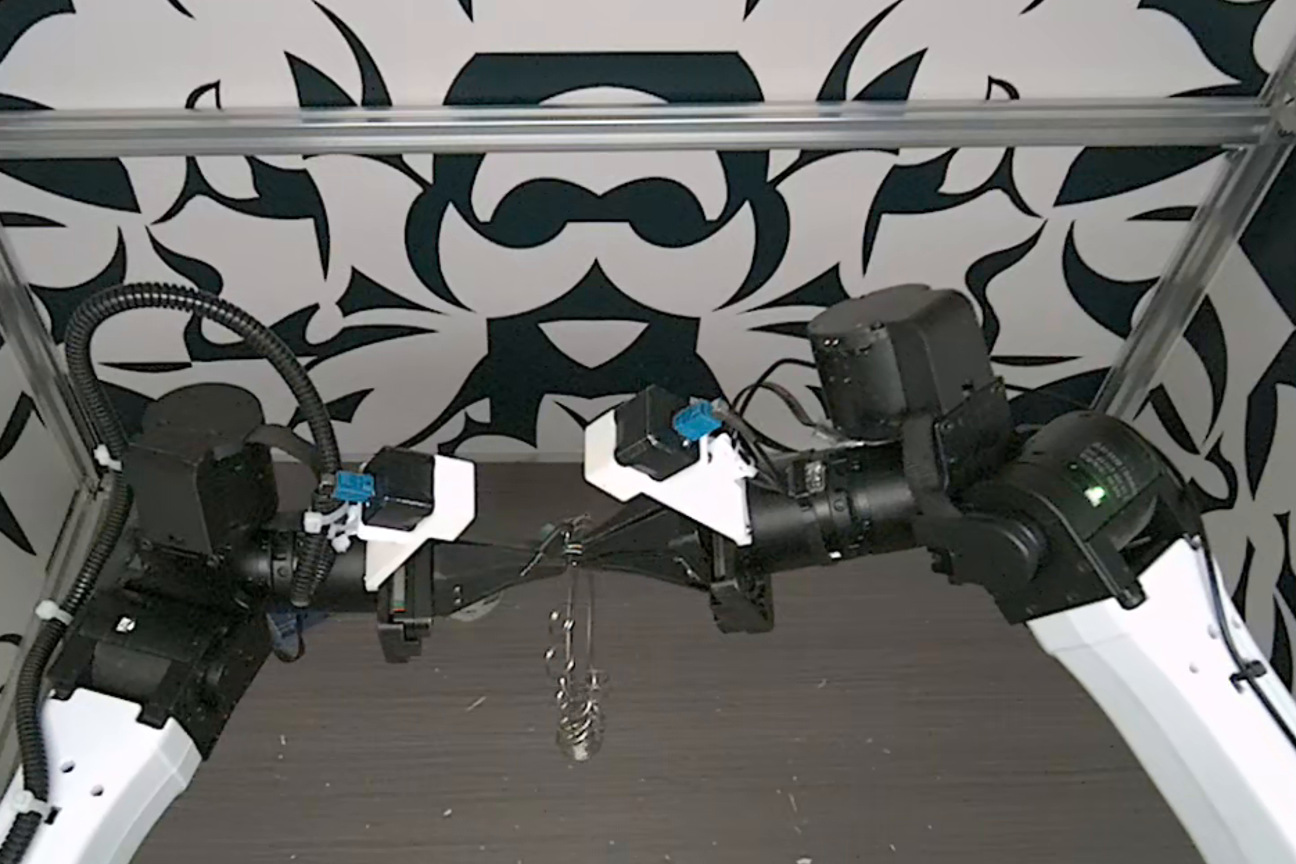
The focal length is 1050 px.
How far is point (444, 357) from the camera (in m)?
1.161
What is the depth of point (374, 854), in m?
0.929
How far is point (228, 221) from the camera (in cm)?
102.8
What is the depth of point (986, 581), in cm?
43.7
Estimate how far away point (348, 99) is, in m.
0.937
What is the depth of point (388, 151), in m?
0.992
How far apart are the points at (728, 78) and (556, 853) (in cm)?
70.3
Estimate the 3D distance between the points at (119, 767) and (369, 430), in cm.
81.6
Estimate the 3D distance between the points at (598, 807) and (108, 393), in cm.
71.8
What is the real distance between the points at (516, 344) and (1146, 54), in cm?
63.6
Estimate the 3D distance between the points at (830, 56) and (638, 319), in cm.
31.5
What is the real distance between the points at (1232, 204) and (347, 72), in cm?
83.3
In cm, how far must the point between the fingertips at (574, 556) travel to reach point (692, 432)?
14.0
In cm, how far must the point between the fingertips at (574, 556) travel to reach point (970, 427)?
21.7
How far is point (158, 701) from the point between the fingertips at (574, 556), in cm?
22.9
